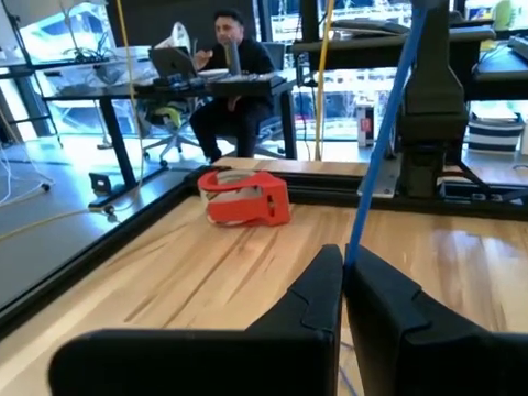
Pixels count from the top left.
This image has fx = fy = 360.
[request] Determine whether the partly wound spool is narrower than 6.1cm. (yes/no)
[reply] no
